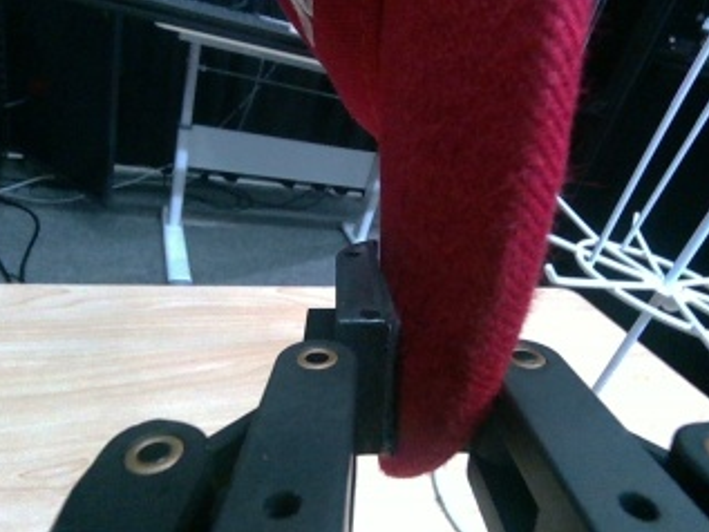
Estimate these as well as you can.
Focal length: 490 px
Prompt: How far off is the spot at pixel (484, 367) from whoever took this picture (centimetres)? Reply in plain English.
Response: By my estimate, the spot at pixel (484, 367) is 7 centimeters from the camera.

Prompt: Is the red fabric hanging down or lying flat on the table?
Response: Hanging down

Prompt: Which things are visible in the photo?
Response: Red fabric, black gripper, wooden tabletop, white wire rack, desk frame, cables

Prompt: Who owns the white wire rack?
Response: The photo cannot tell who owns the white wire rack.

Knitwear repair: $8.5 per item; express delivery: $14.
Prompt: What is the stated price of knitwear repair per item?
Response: $8.5 per item

Prompt: Work out how far the red fabric located at (477, 222) is from the camera's viewpoint. I need it in centimetres. Reply in plain English.
Response: The z-distance from the camera to the red fabric located at (477, 222) is 6 centimeters.

